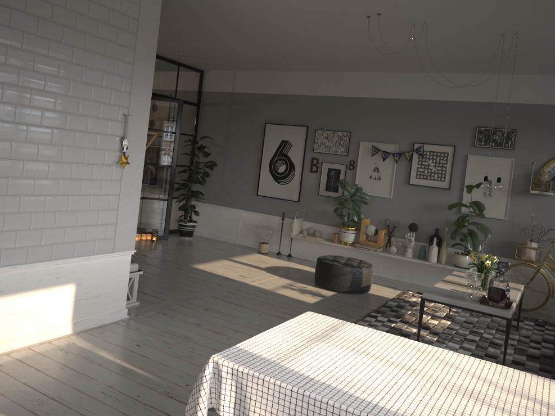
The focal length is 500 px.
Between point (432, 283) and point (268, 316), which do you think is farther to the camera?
point (432, 283)

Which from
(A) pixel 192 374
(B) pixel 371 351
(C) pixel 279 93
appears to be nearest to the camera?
(B) pixel 371 351

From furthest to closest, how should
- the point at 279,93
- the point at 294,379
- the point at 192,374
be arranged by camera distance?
the point at 279,93 → the point at 192,374 → the point at 294,379

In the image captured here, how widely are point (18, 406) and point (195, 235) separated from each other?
6217mm

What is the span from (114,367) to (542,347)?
156 inches

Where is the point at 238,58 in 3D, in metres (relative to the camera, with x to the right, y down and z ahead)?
(-0.60, -2.29, 7.50)

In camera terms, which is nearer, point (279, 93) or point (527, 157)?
point (527, 157)

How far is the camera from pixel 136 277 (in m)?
4.74

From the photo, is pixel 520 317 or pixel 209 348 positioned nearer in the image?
pixel 209 348

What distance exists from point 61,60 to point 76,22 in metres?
0.31

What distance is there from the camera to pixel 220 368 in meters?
1.80

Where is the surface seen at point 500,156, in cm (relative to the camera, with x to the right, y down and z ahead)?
(295, -69, 656)

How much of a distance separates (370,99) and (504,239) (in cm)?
271

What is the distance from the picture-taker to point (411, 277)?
718 cm

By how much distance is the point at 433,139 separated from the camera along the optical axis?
698 cm

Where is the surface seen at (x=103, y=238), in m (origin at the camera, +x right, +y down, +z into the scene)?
(-1.40, 0.24, 4.03)

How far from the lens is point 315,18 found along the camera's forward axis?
16.2 feet

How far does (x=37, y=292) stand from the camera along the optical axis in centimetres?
362

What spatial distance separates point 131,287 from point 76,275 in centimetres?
90

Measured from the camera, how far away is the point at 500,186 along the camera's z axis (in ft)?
15.5

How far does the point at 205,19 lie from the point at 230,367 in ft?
15.2

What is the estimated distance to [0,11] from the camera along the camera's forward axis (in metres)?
3.02

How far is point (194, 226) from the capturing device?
339 inches
